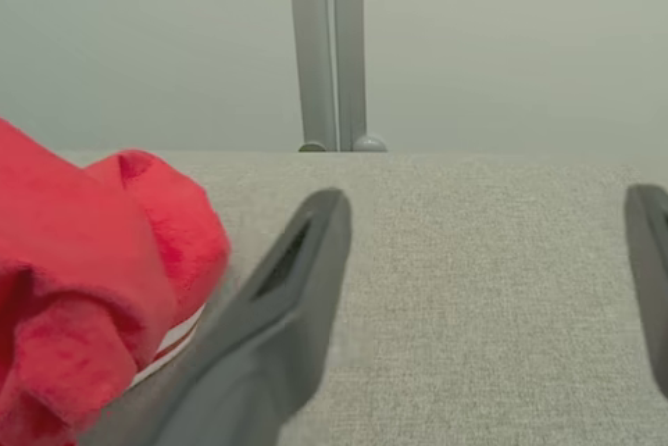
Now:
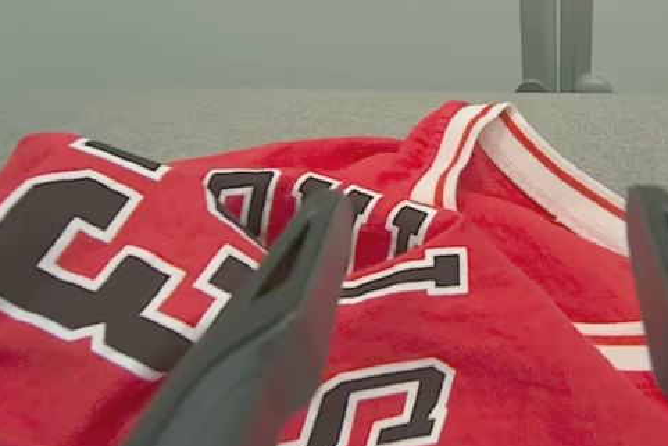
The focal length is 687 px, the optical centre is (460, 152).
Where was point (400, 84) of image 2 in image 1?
[185, 147]
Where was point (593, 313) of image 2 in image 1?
hidden
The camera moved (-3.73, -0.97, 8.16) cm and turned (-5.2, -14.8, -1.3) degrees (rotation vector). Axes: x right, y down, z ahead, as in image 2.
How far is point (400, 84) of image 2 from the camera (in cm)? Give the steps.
Same point in image 1: (185, 147)
Lens distortion: small
Corrected for the turn = (185, 147) rotated by (5.2, 14.8, 1.3) degrees = (376, 83)
Shift in x = 376 − 400 = -24 px
Pixels from centre = 376 − 460 = -84 px
Depth = (focal length × move right − pixels from centre × move ahead) ÷ shift = (687 × (-3.73) − (-84) × 8.16) ÷ (-24) = (-2562.51 − (-685.44)) ÷ (-24) = -1877.07 ÷ (-24) = 78.2 cm
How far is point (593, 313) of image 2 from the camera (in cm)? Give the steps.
Same point in image 1: hidden, so can't triangulate
Estimated depth ≈ 23.1 cm
